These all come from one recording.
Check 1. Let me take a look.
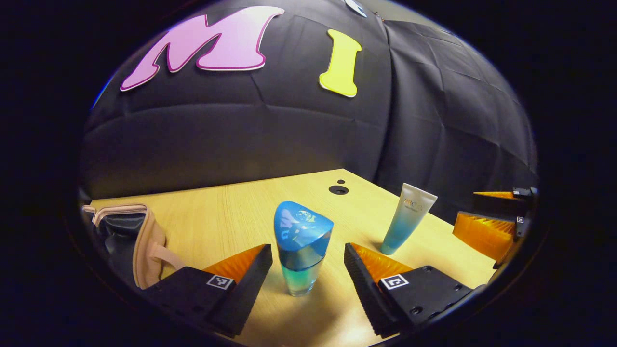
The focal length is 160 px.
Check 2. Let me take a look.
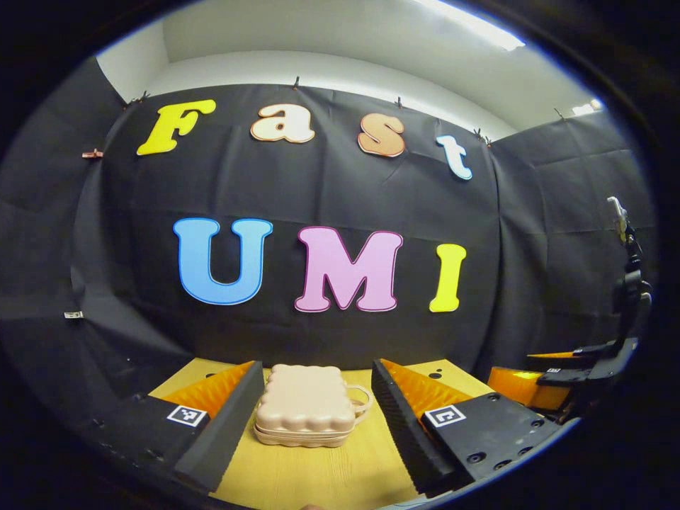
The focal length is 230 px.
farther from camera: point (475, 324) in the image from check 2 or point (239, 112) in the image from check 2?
Point (475, 324) in the image from check 2
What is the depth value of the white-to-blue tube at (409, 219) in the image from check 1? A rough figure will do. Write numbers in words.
Sixteen centimetres
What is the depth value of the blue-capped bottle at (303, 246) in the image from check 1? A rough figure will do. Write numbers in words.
Seven centimetres
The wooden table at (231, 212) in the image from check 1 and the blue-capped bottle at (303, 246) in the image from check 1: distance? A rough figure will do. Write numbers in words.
Twenty-seven centimetres
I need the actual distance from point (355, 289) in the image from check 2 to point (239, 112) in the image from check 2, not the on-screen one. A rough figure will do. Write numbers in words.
Eighty-eight centimetres
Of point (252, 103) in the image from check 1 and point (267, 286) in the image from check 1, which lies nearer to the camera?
Point (267, 286) in the image from check 1
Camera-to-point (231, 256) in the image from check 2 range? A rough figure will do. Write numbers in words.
Sixty-five centimetres
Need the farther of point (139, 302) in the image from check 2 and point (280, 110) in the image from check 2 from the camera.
Point (280, 110) in the image from check 2
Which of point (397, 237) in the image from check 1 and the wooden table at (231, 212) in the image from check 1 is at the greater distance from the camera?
The wooden table at (231, 212) in the image from check 1
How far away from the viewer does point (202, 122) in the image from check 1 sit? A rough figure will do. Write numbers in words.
Twenty-five centimetres
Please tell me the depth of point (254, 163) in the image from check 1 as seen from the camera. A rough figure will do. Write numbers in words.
Thirty-eight centimetres
